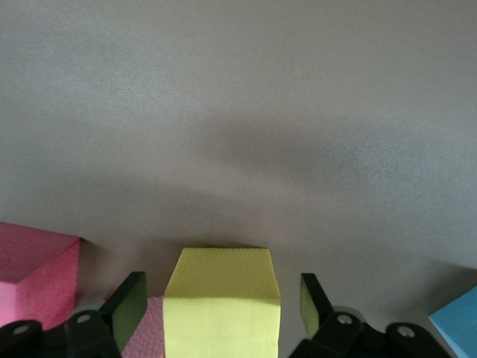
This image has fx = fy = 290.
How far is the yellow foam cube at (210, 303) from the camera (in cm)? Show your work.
Actual span ≈ 5.9 cm
Edge pixels: (163, 303), (279, 303)
Span in pixels = 279 - 163 = 116 px
Distance from the camera = focal length * actual span / span in pixels = 290 * 5.9 / 116 = 14.8 cm
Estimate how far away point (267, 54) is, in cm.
17.7
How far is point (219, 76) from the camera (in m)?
0.180
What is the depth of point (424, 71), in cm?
18.1
